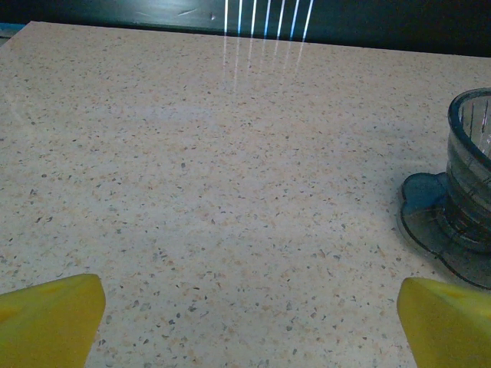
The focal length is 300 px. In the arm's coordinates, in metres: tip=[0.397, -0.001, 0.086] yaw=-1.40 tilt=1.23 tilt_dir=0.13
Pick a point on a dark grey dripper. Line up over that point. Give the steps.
Dark grey dripper: at (464, 199)
Where the gripper would land: (233, 356)
Gap right in the picture ≈ 0.121 m
Gap up in the picture ≈ 0.067 m
Picture right, in the arm's axes = (cos(yaw), sin(yaw)) = (cos(-1.40), sin(-1.40)) = (0.170, -0.985)
Picture up, in the arm's axes = (-sin(yaw), cos(yaw)) = (0.985, 0.170)
Move = gap right · picture right + gap up · picture up = 0.121 · (0.170, -0.985) + 0.067 · (0.985, 0.170) = (0.087, -0.108) m
New position = tip + move = (0.397, -0.001) + (0.087, -0.108) = (0.484, -0.109) m
Length of the move = √(0.087² + (-0.108)²) = 0.139 m
Lined up to begin with (within 0.02 m)? 0.139 ≥ 0.02, so no
